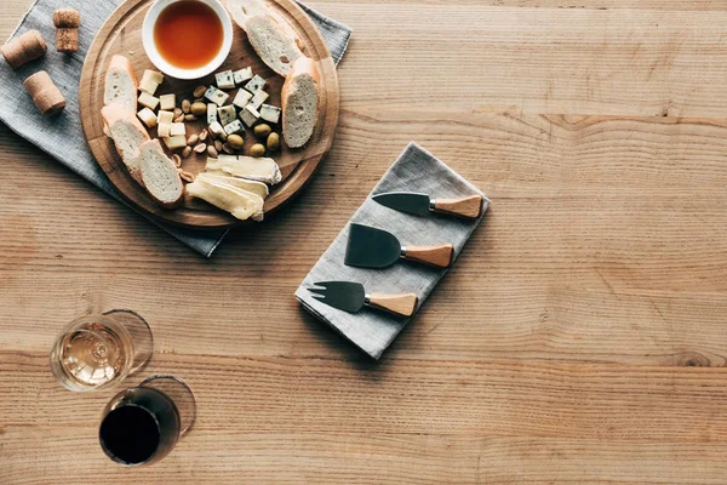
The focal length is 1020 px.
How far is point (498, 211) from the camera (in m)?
1.169
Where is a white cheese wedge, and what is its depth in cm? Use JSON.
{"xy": [247, 167], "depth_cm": 111.9}
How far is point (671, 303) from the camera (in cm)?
117.3
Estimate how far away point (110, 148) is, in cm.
112.1
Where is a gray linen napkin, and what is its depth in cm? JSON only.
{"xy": [407, 233], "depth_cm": 115.8}
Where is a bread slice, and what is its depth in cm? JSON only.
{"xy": [299, 103], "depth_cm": 111.2}
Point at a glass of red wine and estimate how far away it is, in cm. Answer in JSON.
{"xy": [147, 421], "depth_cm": 111.3}
